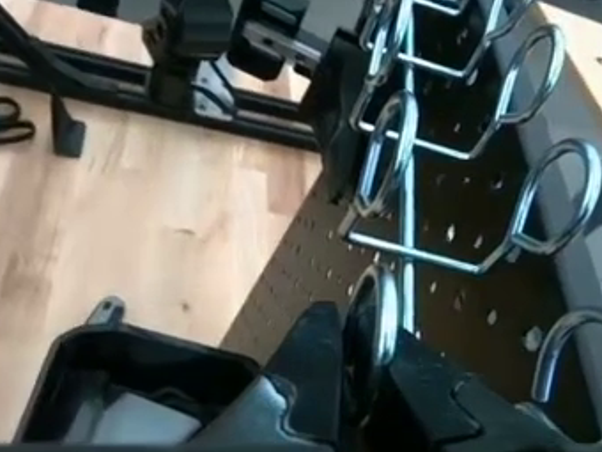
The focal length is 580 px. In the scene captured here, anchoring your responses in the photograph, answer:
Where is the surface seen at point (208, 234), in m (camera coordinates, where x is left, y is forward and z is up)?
(0.108, 0.659, -0.010)

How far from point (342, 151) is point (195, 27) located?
400mm

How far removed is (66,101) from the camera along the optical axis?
0.711 meters

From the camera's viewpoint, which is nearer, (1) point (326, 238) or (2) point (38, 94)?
(1) point (326, 238)

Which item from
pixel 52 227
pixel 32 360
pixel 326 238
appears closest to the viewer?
pixel 326 238

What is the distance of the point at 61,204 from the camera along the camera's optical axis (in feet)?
2.014

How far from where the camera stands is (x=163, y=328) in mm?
563

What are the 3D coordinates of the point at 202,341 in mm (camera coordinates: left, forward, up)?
(99, 570, -116)

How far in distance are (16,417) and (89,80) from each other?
42.4 centimetres

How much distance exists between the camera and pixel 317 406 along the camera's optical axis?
0.065 m

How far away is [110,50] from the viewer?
2.584 feet

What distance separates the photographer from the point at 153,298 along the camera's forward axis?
1.906 feet

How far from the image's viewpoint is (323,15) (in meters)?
2.539

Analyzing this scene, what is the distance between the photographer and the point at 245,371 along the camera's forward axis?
34.4 cm

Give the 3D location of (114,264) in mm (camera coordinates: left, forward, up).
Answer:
(196, 590, -41)

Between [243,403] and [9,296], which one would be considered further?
[9,296]

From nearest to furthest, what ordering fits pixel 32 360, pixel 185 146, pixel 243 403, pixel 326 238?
pixel 243 403 < pixel 326 238 < pixel 32 360 < pixel 185 146

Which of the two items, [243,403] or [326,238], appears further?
[326,238]

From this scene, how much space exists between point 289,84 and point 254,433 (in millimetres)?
839

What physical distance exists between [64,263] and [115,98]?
0.251 m

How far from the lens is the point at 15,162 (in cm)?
62.8

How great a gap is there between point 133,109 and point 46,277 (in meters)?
0.273

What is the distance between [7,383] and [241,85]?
0.506m
